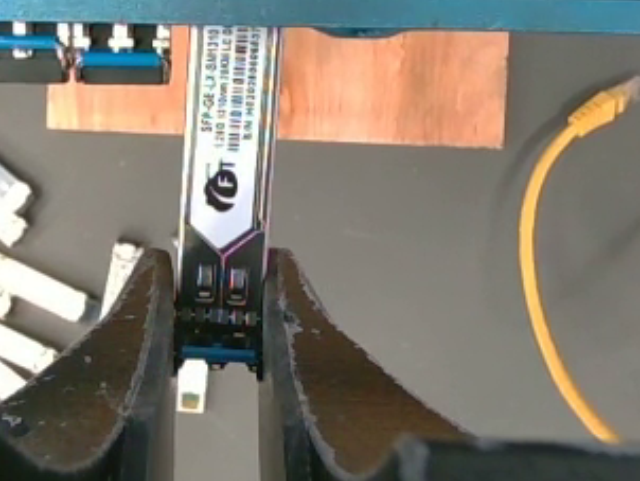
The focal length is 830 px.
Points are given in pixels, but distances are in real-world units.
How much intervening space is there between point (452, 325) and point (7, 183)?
232 mm

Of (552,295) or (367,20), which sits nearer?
(367,20)

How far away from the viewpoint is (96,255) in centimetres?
40.8

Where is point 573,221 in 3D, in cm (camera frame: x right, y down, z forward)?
(12.6, -1.1, 42.9)

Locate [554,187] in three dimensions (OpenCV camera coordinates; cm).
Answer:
(11.6, -2.7, 42.5)

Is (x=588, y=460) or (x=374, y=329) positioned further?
(x=374, y=329)

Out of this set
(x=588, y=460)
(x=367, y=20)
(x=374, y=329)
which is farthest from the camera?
(x=374, y=329)

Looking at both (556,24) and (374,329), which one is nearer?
(556,24)

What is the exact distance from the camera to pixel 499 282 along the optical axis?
431 mm

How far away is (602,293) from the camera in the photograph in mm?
437

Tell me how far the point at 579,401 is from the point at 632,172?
0.134 meters

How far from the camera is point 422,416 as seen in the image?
3.40 inches

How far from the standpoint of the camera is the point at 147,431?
0.253 ft

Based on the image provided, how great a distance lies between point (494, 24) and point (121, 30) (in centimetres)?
5.2

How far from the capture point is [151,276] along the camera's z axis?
128mm

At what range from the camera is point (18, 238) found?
15.60 inches

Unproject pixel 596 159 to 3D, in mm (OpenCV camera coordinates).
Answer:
(137, -41, 425)

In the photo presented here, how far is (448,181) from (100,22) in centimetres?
32.6

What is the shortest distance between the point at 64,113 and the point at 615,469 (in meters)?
0.383

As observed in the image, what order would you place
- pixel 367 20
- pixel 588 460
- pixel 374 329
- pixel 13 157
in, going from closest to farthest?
1. pixel 588 460
2. pixel 367 20
3. pixel 13 157
4. pixel 374 329

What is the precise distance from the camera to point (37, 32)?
11.6 centimetres

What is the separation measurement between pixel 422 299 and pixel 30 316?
0.196 metres

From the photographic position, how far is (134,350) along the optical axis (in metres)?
0.097
